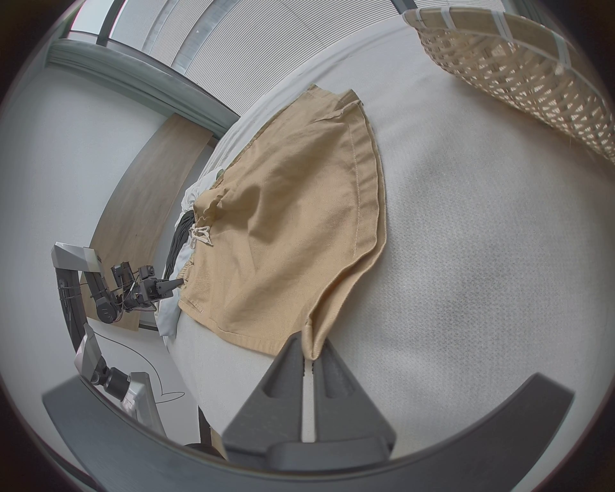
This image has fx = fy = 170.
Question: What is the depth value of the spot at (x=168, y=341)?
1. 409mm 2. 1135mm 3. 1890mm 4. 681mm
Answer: 1. 409mm

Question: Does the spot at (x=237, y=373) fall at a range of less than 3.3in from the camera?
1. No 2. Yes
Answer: 1. No

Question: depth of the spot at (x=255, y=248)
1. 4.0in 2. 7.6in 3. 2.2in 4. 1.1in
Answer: 2. 7.6in

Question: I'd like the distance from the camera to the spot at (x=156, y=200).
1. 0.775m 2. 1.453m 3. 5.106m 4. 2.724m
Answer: 1. 0.775m

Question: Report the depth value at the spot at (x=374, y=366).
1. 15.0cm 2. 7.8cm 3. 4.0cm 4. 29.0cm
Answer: 2. 7.8cm

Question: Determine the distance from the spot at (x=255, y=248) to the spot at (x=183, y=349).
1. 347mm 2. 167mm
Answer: 1. 347mm

